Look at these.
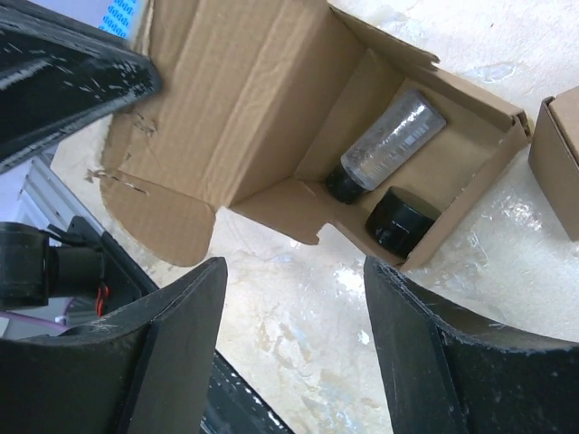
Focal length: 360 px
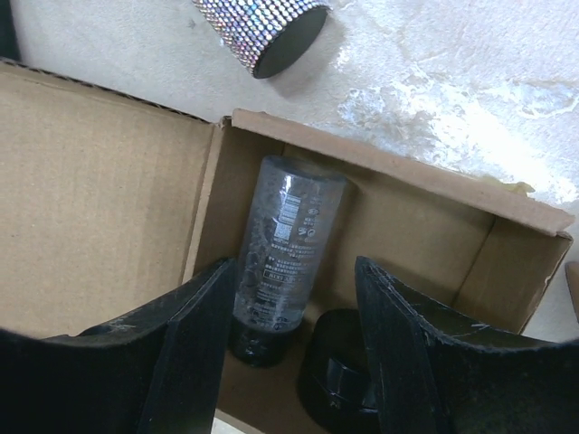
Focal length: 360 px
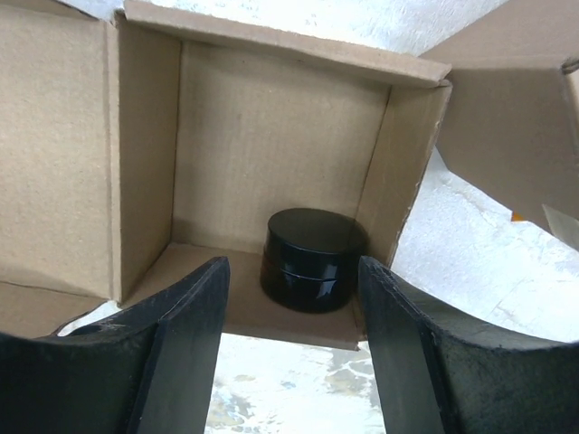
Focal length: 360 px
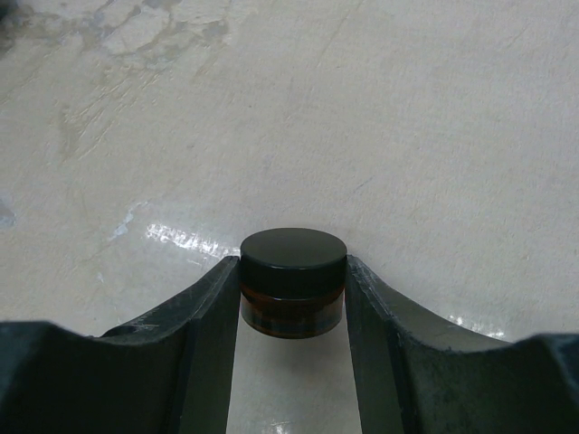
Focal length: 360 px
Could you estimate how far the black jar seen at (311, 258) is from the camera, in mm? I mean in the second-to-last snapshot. Approx. 149 millimetres
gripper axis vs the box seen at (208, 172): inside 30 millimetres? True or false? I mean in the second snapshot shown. False
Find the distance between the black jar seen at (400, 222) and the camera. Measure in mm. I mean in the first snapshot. Approx. 228 millimetres
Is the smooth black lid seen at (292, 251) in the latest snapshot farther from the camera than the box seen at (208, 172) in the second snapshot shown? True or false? True
